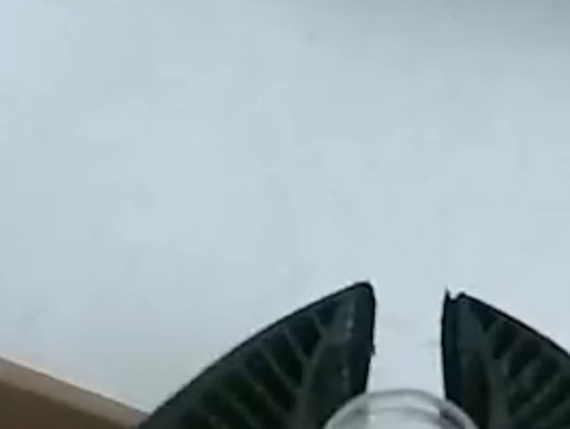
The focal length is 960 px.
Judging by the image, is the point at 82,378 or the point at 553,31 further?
the point at 553,31

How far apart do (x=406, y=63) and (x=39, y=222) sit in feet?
0.439

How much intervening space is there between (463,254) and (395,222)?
2.4cm

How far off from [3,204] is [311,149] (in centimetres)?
9.3

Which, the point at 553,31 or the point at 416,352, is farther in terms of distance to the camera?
the point at 553,31

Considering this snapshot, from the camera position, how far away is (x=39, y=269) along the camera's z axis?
286 mm

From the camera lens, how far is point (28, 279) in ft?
0.929

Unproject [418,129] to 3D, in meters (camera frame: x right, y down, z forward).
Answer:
(0.044, -0.028, 0.318)

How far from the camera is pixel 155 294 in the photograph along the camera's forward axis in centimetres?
27.5

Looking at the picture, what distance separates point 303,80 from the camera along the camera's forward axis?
0.340m

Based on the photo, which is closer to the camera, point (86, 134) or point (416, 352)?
point (416, 352)

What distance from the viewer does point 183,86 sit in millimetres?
341

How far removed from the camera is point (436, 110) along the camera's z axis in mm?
323

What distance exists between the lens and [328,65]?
34.5cm

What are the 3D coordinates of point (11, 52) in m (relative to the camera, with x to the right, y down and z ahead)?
(-0.094, -0.057, 0.362)

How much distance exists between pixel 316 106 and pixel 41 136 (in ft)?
0.287

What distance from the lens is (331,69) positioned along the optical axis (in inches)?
13.51

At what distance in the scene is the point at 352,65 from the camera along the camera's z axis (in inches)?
13.56

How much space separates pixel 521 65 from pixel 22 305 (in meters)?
0.183

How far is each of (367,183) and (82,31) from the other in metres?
0.131

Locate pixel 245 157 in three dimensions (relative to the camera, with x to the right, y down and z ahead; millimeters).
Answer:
(-12, -18, 313)
